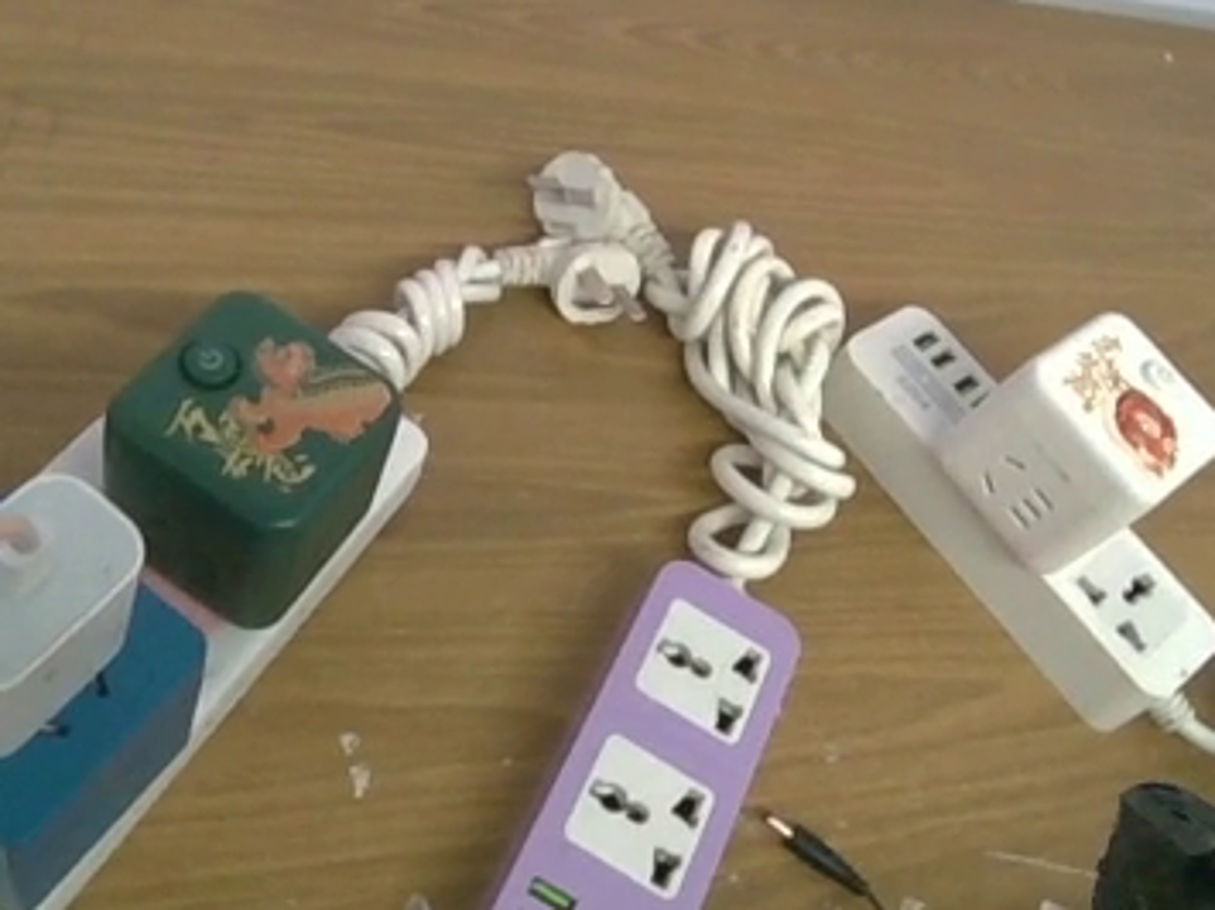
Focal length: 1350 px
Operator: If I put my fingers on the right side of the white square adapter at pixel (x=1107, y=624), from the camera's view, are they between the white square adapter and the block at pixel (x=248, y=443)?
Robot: no
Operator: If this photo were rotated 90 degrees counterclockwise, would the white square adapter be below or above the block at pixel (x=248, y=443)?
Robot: above
